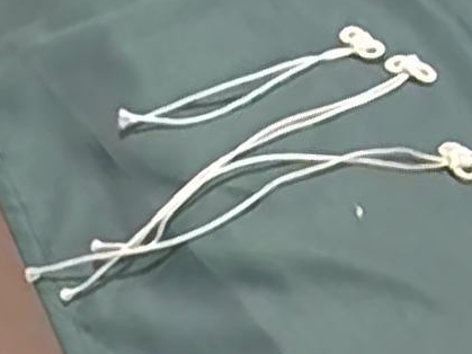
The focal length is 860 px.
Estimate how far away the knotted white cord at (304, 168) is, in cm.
36.9
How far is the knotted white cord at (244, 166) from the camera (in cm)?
37.8
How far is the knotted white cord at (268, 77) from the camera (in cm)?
39.3
